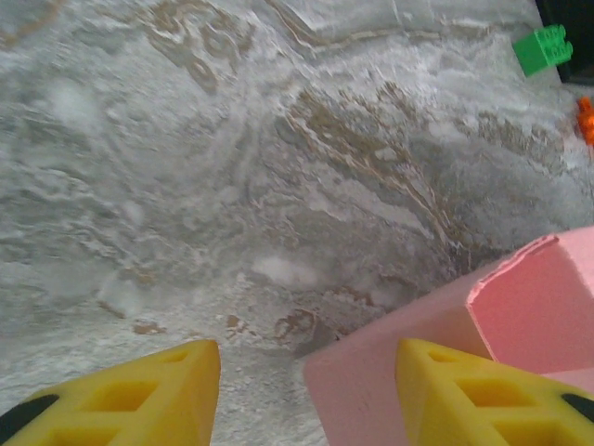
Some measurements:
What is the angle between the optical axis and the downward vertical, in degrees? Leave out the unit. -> 30
